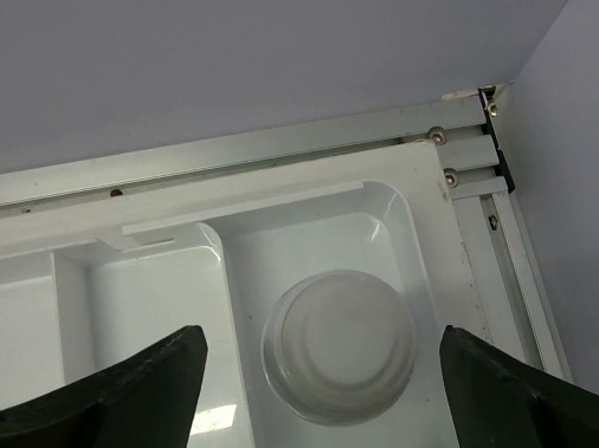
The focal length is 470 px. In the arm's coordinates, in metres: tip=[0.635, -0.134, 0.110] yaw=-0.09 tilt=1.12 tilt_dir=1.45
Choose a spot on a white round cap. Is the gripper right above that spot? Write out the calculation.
White round cap: pixel (339, 344)
Where the gripper would land: (320, 336)
Offset right in the image ≈ 0.002 m
Offset up in the image ≈ -0.008 m
Image right, in the arm's axes = (cos(yaw), sin(yaw)) = (cos(-0.09), sin(-0.09)) = (0.996, -0.090)
Image up, in the arm's axes = (-sin(yaw), cos(yaw)) = (0.090, 0.996)
Move = offset right * image right + offset up * image up = 0.002 * (0.996, -0.090) + (-0.008) * (0.090, 0.996) = (0.001, -0.008) m
Goal = tip + move = (0.635, -0.134) + (0.001, -0.008) = (0.636, -0.142) m
Length of the move = sqrt(0.001^2 + (-0.008)^2) = 0.008 m
Lined up (within 0.02 m)? 0.008 < 0.02, so yes
